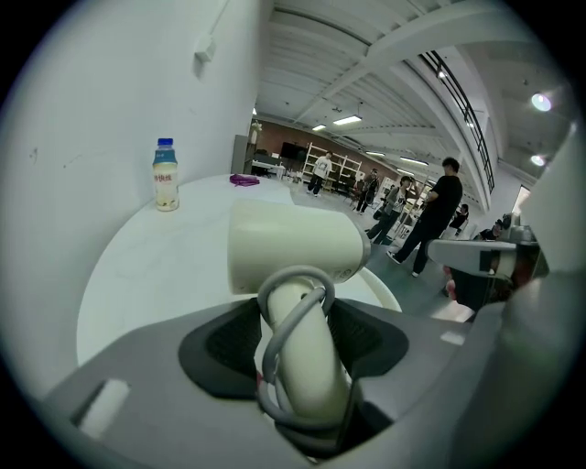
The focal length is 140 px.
Along the viewing direction, how far away is the surface at (x=343, y=107) in centimeters? Reply in plain English. -> The camera is 275.0 cm from the surface at (x=343, y=107).
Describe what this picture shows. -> A fisheye view from a robot shows a white robot part with a grey cable in front of a round white table with a bottle and a purple item on it, while several people stand in a large room behind.
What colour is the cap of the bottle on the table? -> Blue
What's the additional depth of the surface at (x=299, y=167) compared with the point at (x=298, y=353) in centimeters? Reply in plain English. -> by 606.8 cm
I need to know which is nearer the camera, the surface at (x=405, y=274) or the point at (x=294, y=243). Reply in plain English. -> The point at (x=294, y=243) is nearer.
distance from camera to the surface at (x=261, y=209) in centimeters? Reply in plain English. -> It's roughly 8.4 cm from the lens.
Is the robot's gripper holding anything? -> No, nothing that can be seen
